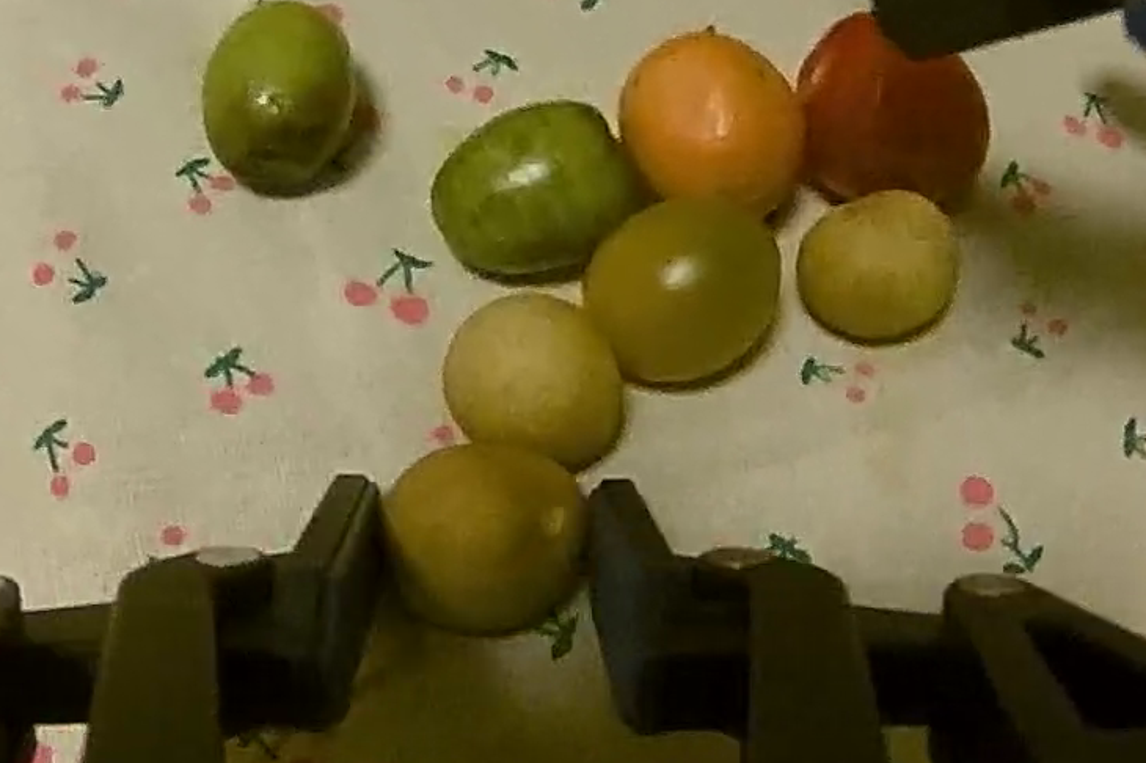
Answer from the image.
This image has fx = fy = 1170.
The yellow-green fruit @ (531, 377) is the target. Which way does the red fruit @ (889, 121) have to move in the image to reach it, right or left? left
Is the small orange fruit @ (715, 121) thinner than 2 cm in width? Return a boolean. false
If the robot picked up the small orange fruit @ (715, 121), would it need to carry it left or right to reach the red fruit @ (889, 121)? right
